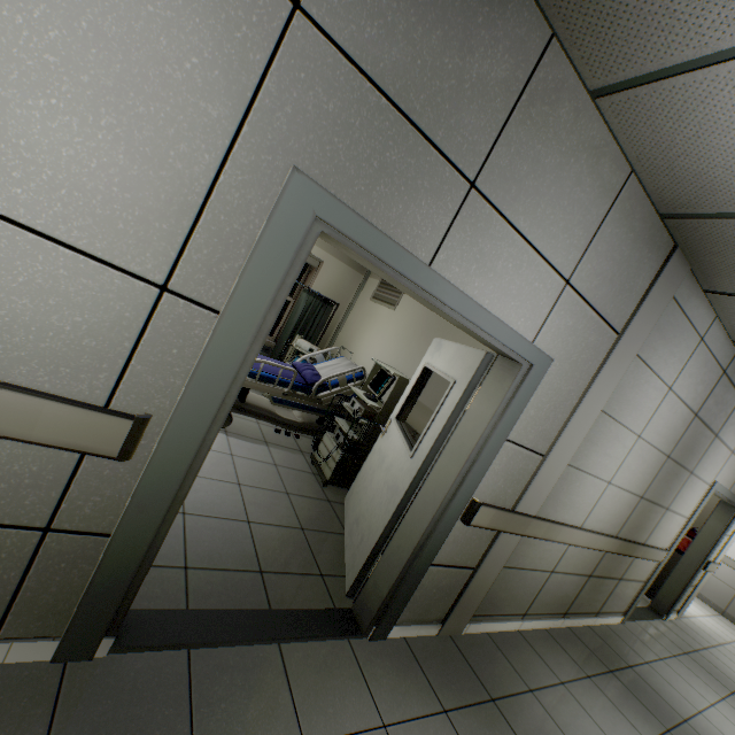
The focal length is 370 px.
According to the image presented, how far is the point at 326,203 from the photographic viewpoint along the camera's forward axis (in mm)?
1375

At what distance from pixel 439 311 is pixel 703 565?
6958 mm

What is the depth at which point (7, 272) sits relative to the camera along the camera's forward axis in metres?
1.08

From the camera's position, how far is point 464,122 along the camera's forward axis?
1.54 m

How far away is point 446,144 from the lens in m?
1.54

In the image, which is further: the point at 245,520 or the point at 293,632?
the point at 245,520

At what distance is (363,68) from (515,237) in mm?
1033

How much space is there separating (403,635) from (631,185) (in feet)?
10.7

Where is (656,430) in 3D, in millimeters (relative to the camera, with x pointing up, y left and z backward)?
(-572, -2639, -3357)

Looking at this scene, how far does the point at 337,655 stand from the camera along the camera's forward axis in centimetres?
222

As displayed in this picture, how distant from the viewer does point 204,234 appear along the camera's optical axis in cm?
126

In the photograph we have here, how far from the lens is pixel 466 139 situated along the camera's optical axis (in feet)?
5.16

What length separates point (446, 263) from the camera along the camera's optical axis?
1741 mm

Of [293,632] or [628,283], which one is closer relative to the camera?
[293,632]

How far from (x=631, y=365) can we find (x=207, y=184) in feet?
9.95

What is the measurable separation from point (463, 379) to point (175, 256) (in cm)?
195

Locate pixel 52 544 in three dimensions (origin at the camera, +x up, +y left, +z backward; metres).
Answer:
(-0.67, 1.19, -1.39)

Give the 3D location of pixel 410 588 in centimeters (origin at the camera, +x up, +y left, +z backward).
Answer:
(-147, -29, -245)

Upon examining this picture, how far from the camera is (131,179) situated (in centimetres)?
113

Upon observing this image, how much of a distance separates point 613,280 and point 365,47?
199cm

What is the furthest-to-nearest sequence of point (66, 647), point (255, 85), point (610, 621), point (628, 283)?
point (610, 621)
point (628, 283)
point (66, 647)
point (255, 85)

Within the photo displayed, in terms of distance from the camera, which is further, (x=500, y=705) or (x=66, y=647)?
(x=500, y=705)

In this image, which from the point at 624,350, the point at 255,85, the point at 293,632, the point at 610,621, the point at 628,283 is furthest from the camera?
the point at 610,621
